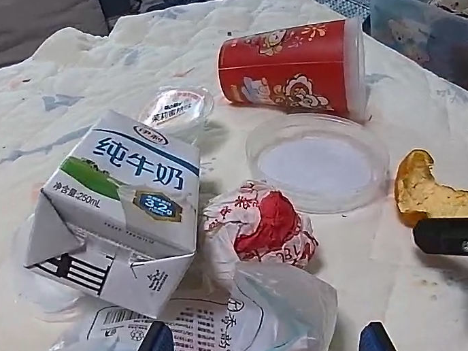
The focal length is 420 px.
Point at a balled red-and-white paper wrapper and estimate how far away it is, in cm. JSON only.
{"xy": [254, 221], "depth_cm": 18.5}
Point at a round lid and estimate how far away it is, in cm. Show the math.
Pixel: (329, 163)
Edges: (249, 163), (388, 163)
Size in pixels = 388 - 249 = 139 px
Actual size ~ 10.0 cm
Depth = focal length * actual size / size in pixels = 420 * 10.0 / 139 = 30.2 cm
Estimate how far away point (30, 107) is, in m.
0.382
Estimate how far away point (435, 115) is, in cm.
34.6
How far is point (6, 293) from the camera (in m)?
0.209
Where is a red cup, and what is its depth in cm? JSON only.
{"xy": [310, 68], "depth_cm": 29.8}
